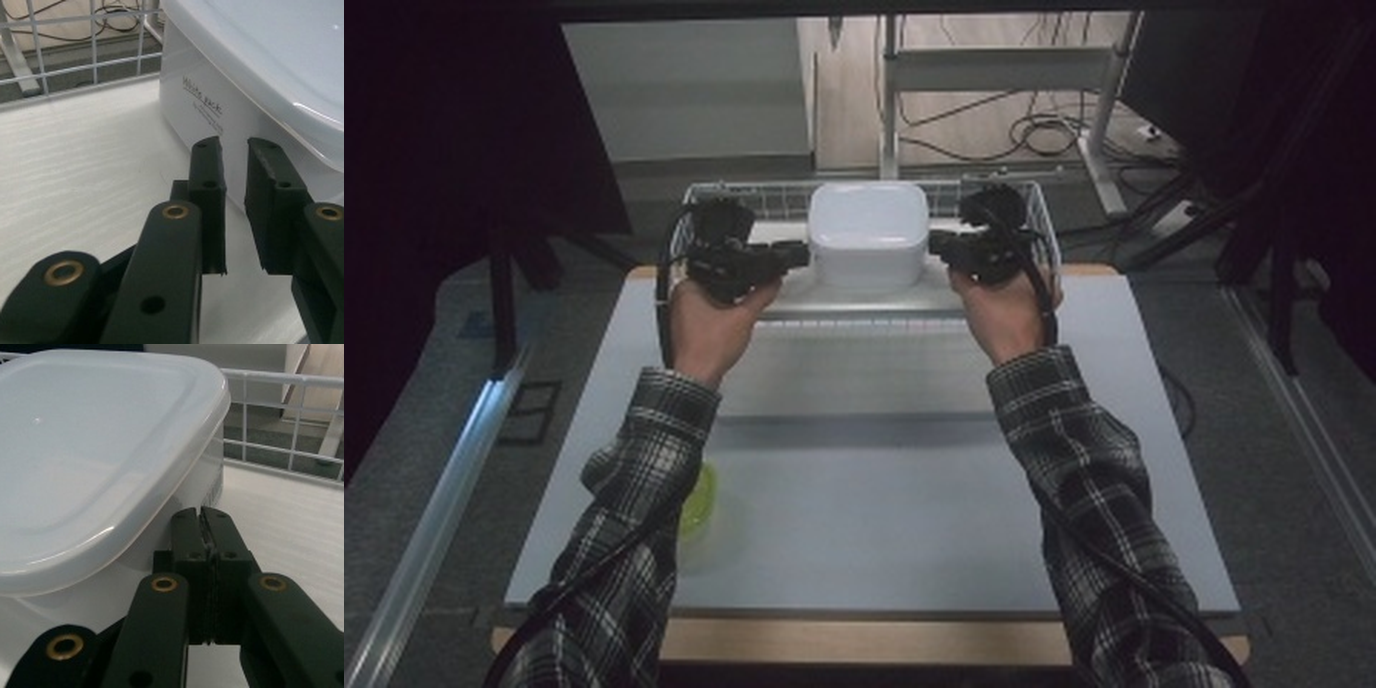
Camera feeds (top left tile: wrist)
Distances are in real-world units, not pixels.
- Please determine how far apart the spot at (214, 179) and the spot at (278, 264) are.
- 2.9 cm.
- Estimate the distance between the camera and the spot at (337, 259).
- 5.6 cm.
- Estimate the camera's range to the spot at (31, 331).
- 4.8 cm.
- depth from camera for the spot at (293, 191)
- 7.6 cm.
